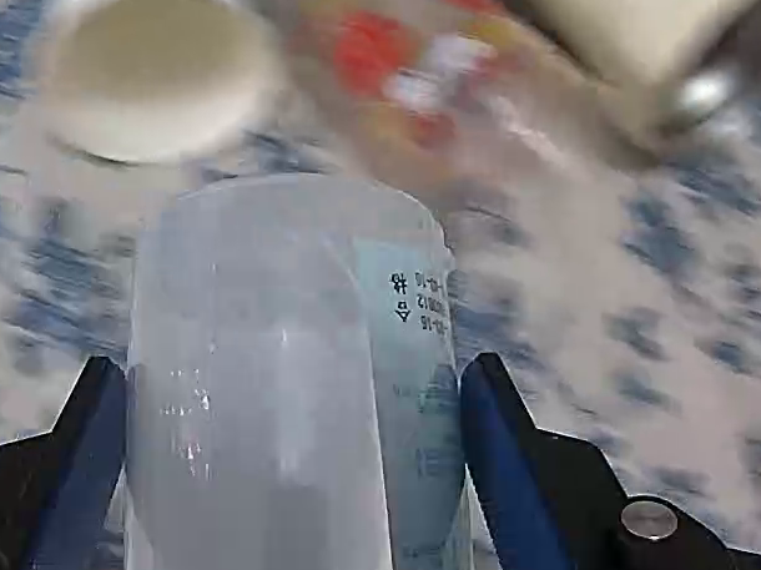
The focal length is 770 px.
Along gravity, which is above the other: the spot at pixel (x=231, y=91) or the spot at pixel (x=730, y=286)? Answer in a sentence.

The spot at pixel (x=231, y=91) is higher.

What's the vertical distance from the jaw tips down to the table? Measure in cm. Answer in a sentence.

The tips are 7.7cm up.

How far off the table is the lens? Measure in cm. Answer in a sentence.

The camera is at 20.4cm.

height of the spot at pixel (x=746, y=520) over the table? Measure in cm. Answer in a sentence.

It's 0.0cm up.

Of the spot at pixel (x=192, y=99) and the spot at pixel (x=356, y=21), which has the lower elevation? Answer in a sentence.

It's the spot at pixel (x=192, y=99).

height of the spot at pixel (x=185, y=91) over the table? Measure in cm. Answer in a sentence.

Its height is 2.3cm.

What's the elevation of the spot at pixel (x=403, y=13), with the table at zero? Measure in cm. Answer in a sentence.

It's 5.5cm up.

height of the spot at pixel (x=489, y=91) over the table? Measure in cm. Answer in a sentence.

Its height is 5.7cm.

